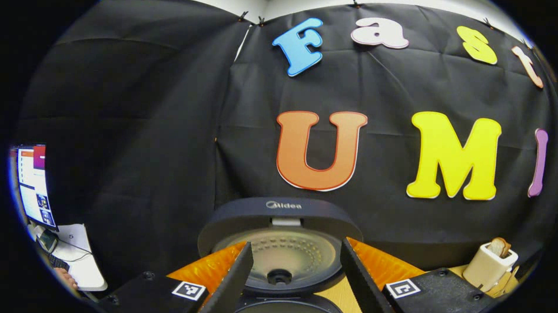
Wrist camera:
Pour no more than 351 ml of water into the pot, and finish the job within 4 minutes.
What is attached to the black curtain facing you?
Large colourful letters
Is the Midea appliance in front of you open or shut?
Open
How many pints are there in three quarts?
Six pints
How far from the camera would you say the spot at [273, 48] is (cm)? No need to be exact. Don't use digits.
seventy centimetres
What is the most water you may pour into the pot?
351 ml
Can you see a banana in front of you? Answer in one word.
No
